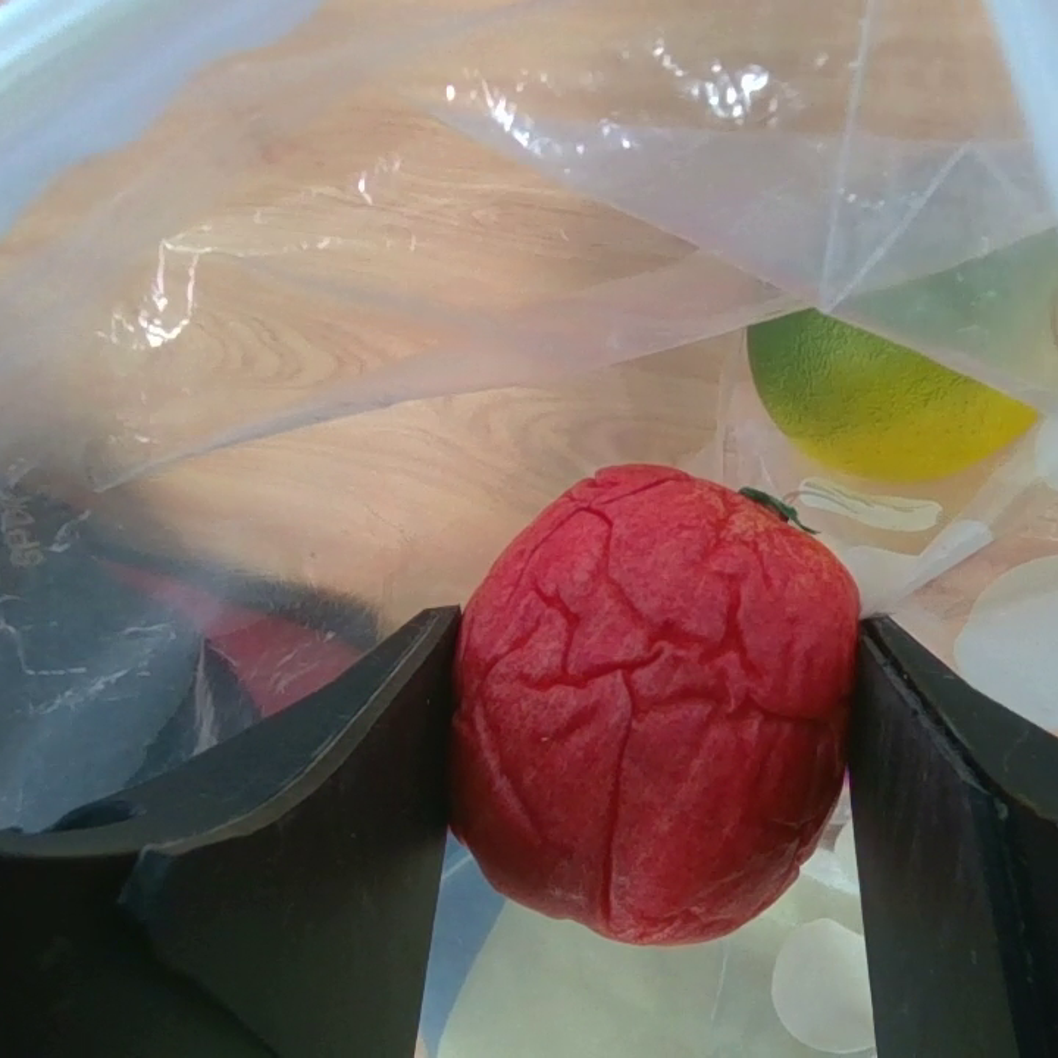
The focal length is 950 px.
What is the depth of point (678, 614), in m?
0.118
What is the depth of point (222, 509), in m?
0.389
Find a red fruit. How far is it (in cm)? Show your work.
Pixel: (654, 651)
Edges: (626, 940), (675, 470)
Span in pixels = sqrt((675 - 626)^2 + (940 - 470)^2) = 473 px
Actual span: about 6.2 cm
Depth = focal length * actual span / span in pixels = 950 * 6.2 / 473 = 12.5 cm
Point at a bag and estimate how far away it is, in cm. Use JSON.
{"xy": [224, 284], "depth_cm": 36.8}
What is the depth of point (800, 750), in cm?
11.9
